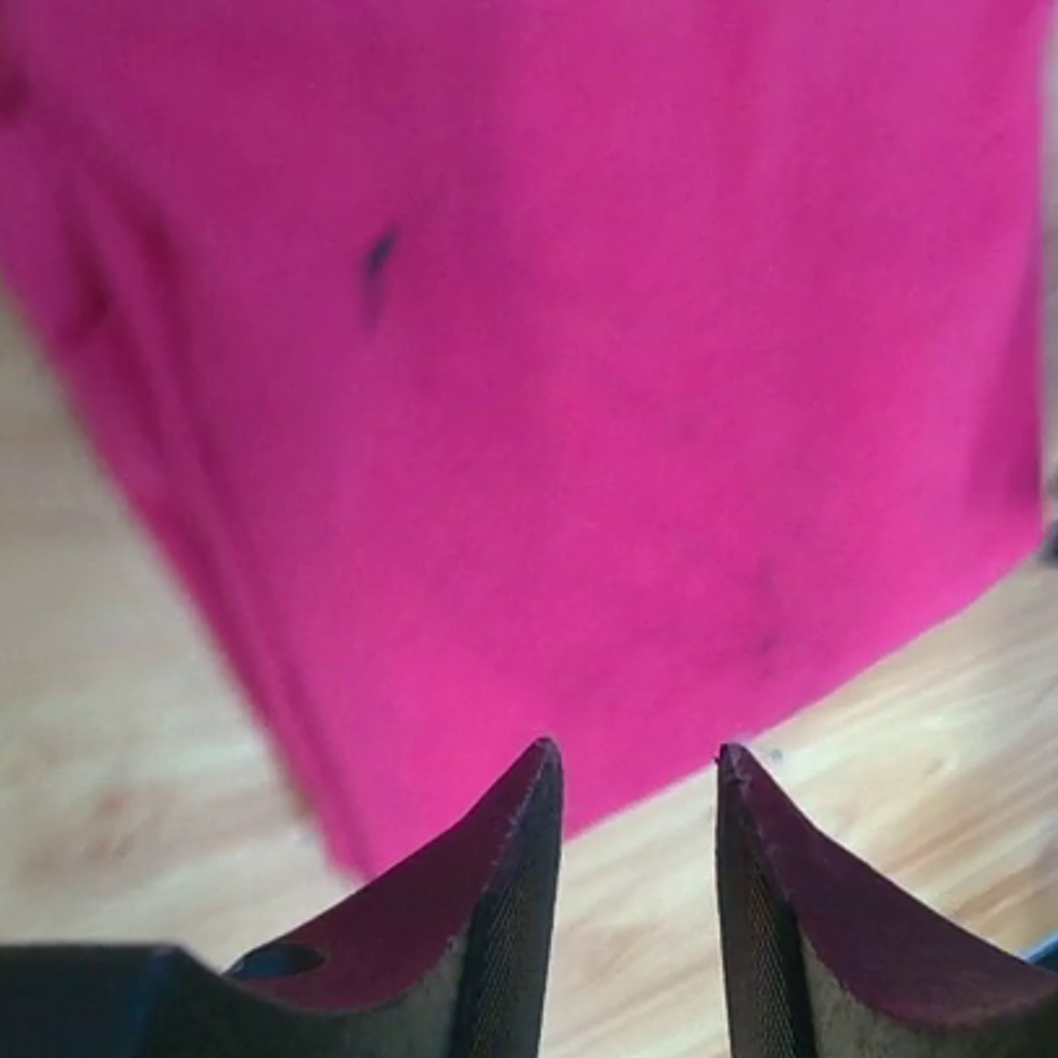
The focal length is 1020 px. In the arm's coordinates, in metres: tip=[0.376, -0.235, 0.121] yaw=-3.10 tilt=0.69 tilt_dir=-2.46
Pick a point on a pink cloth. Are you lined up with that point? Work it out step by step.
Pink cloth: pixel (549, 365)
Where the gripper would land, going straight down: (404, 566)
Gap right in the image ≈ 0.037 m
Gap up in the image ≈ 0.039 m
Image right, in the arm's axes = (cos(yaw), sin(yaw)) = (cos(-3.10), sin(-3.10)) = (-0.999, -0.042)
Image up, in the arm's axes = (-sin(yaw), cos(yaw)) = (0.042, -0.999)
Move = gap right * image right + gap up * image up = 0.037 * (-0.999, -0.042) + 0.039 * (0.042, -0.999) = (-0.035, -0.041) m
New position = tip + move = (0.376, -0.235) + (-0.035, -0.041) = (0.341, -0.276) m
Distance to move = sqrt((-0.035)^2 + (-0.041)^2) = 0.054 m
Lined up (within 0.02 m)? 0.054 >= 0.02, so no
